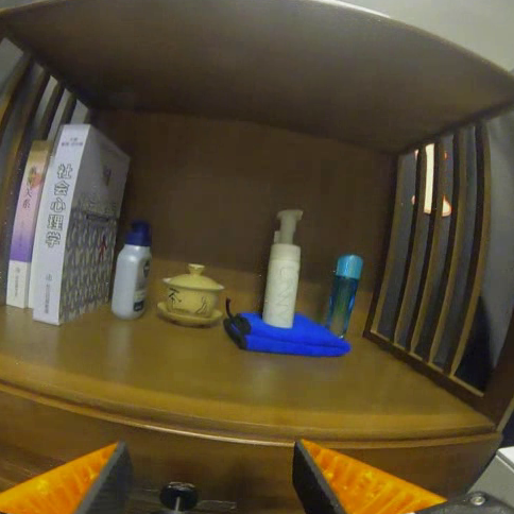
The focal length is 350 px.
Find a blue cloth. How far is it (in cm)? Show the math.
Pixel: (303, 339)
Edge pixels: (227, 329), (339, 338)
Apparent span = √((339 - 227)² + (338 - 329)²) = 112 px
Physical span ≈ 14.1 cm
Depth = focal length × physical span / apparent span = 350 × 14.1 / 112 = 44.1 cm
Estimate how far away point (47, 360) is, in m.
0.273
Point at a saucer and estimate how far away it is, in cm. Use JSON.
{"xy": [189, 321], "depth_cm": 45.0}
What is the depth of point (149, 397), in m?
0.247
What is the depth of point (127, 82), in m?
0.382
